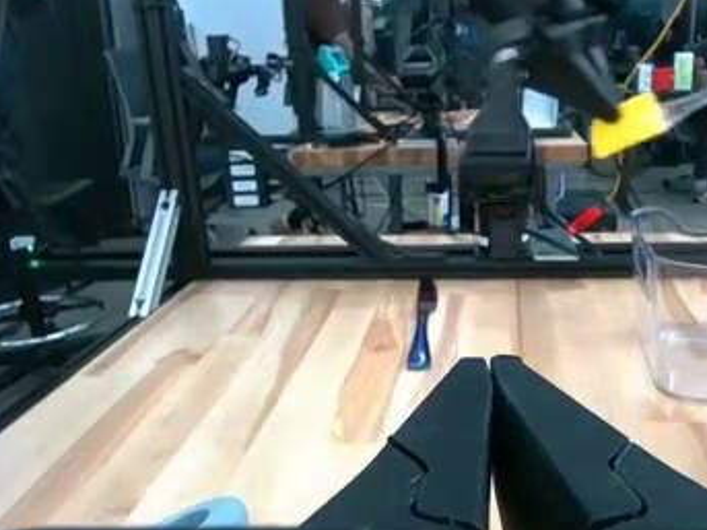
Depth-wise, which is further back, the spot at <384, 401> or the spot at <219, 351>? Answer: the spot at <219, 351>
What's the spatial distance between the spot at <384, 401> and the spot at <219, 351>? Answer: about 18.0 cm
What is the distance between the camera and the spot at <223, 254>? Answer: about 84.2 cm
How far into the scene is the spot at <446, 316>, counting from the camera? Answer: about 64.6 cm
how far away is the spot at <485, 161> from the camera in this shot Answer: about 70.5 cm
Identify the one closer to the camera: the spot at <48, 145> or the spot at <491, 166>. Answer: the spot at <491, 166>
